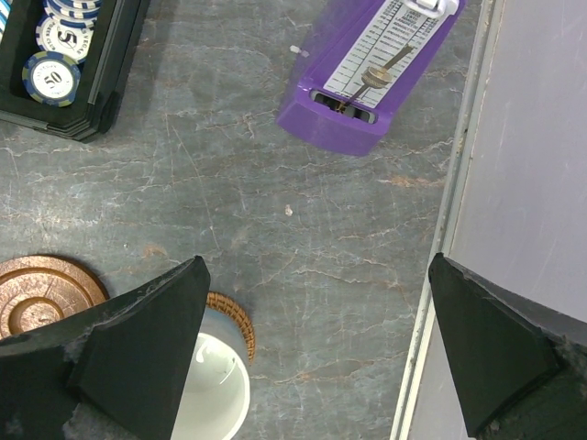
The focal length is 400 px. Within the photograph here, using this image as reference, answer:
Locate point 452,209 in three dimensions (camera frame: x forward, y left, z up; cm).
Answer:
(40.6, -16.8, 1.1)

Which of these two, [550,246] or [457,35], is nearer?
[550,246]

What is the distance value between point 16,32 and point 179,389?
297mm

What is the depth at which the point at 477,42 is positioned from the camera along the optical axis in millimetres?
399

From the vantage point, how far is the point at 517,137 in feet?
1.22

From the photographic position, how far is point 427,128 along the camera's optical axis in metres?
0.39

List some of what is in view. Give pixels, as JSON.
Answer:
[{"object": "woven coaster", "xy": [233, 316]}]

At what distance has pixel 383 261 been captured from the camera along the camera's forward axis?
0.38 m

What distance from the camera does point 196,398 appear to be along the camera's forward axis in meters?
0.34

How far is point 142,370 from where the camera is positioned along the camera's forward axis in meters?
0.10

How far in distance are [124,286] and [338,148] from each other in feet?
0.74

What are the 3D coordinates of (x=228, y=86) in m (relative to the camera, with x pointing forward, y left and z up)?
(0.361, 0.057, 0.120)

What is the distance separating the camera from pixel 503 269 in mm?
348

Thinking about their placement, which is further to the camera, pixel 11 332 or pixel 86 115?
pixel 11 332

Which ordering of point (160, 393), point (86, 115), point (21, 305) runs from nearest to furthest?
point (160, 393), point (86, 115), point (21, 305)

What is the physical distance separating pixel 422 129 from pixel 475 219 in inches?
4.46

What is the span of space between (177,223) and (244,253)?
64 mm

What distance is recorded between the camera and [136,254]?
0.35 metres
